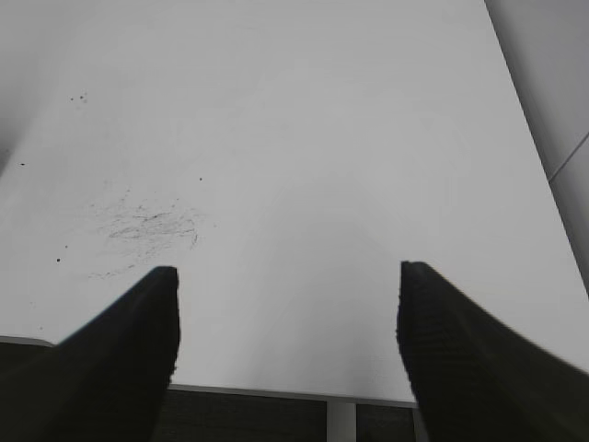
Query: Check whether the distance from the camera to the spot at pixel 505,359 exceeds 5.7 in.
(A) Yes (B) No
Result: (B)
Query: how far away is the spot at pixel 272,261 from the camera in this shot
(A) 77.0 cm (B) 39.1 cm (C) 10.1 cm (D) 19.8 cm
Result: (B)
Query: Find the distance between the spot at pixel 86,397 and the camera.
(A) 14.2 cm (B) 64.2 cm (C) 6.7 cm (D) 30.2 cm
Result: (C)
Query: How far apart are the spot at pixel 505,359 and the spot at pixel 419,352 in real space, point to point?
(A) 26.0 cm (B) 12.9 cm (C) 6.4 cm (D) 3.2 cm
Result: (D)
